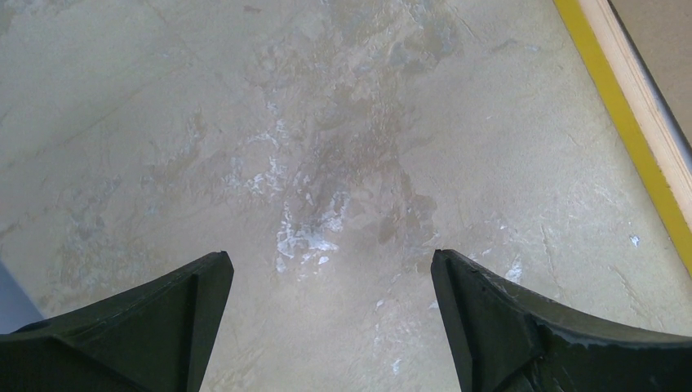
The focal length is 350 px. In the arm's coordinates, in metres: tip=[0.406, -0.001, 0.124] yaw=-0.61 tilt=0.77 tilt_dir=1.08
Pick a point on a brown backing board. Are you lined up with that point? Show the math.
Brown backing board: at (657, 20)
Spot straight below the gripper: (356, 224)
Offset right in the image ≈ 0.194 m
Offset up in the image ≈ 0.134 m
Image right, in the arm's axes = (cos(yaw), sin(yaw)) = (cos(-0.61), sin(-0.61)) = (0.820, -0.573)
Image up, in the arm's axes = (-sin(yaw), cos(yaw)) = (0.573, 0.820)
Move = offset right × image right + offset up × image up = 0.194 × (0.820, -0.573) + 0.134 × (0.573, 0.820) = (0.236, -0.001) m
Goal = tip + move = (0.406, -0.001) + (0.236, -0.001) = (0.642, -0.002) m
Length of the move = √(0.236² + (-0.001)²) = 0.236 m
Lined up (within 0.02 m)? 0.236 ≥ 0.02, so no
